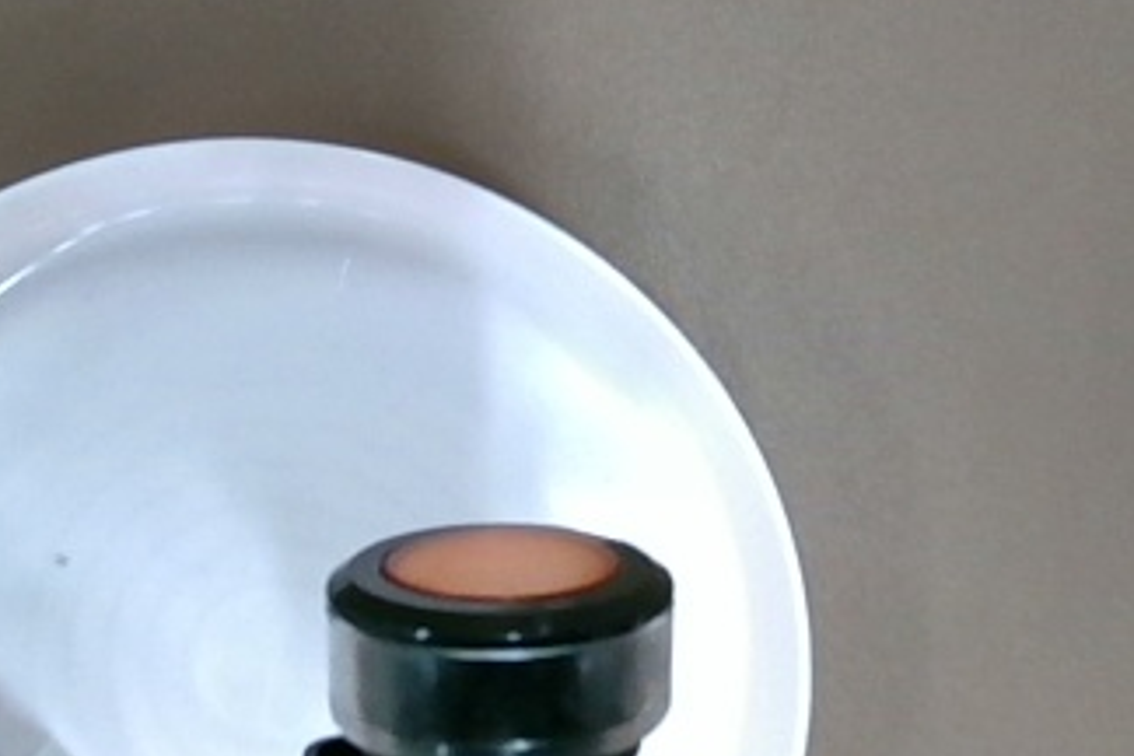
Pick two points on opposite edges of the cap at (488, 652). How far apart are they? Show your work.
Real size ≈ 3.3 cm
Endpoints: (334, 652), (666, 652)
Size in the image = 666 - 334 = 332 px
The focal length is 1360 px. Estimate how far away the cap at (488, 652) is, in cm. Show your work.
Distance = focal length * real size / size in the image = 1360 * 3.3 / 332 = 13.5 cm
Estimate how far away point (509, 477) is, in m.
0.234
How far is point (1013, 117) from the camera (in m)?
0.241
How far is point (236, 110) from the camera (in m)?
0.230
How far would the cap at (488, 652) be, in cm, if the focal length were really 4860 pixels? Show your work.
Distance = focal length * real size / size in the image = 4860 * 3.3 / 332 = 48.3 cm
